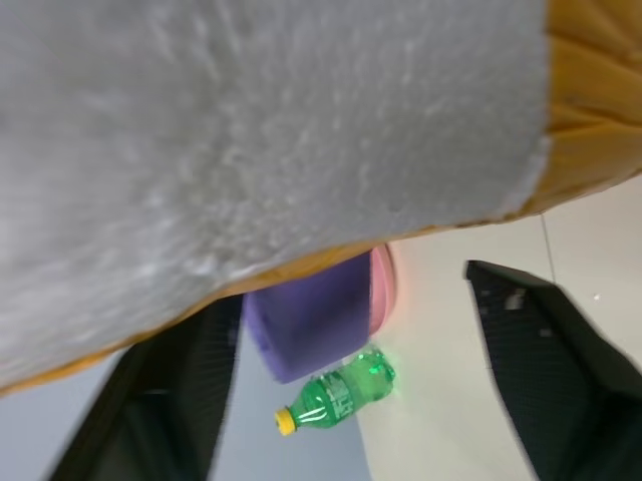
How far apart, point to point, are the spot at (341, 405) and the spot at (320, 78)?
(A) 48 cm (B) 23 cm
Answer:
A
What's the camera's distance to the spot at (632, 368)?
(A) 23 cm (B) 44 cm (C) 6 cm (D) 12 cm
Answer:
C
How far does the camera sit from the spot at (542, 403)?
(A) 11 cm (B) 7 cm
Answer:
B
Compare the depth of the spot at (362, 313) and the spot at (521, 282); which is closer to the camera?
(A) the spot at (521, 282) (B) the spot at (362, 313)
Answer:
A
